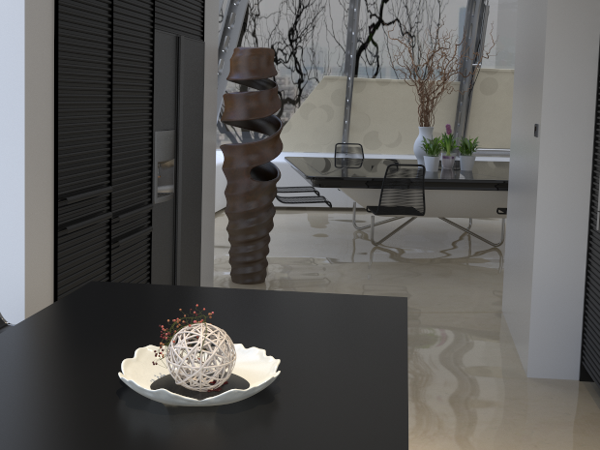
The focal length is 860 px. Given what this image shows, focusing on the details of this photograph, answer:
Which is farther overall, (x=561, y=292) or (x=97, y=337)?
(x=561, y=292)

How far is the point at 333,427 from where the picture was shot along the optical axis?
63.5 inches

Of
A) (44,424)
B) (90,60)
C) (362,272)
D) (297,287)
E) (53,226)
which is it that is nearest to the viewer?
(44,424)

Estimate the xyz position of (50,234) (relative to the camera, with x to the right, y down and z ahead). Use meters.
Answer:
(-1.00, 0.04, 3.50)

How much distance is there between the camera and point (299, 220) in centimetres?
1025

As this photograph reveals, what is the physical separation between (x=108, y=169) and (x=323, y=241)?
488 centimetres

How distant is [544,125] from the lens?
443 cm

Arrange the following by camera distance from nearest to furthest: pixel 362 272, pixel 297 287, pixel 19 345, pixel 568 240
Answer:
pixel 19 345, pixel 568 240, pixel 297 287, pixel 362 272

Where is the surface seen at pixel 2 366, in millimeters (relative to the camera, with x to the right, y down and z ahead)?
(-650, 307, 1923)

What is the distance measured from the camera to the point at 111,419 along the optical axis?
1.63 m

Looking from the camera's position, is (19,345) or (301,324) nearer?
(19,345)

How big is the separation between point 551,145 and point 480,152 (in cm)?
728

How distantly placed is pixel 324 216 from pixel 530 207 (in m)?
6.00

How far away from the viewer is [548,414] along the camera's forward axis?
4.09 metres

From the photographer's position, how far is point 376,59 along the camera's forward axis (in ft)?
36.4

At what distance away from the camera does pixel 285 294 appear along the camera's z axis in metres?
2.66

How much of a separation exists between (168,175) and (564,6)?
2.40m

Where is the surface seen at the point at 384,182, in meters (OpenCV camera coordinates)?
(0.74, -0.37, 7.46)

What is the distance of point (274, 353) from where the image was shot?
81.0 inches

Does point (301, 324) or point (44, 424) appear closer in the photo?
point (44, 424)

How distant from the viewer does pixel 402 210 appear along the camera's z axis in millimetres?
7562

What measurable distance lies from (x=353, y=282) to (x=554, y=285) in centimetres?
254

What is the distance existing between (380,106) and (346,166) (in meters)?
2.72
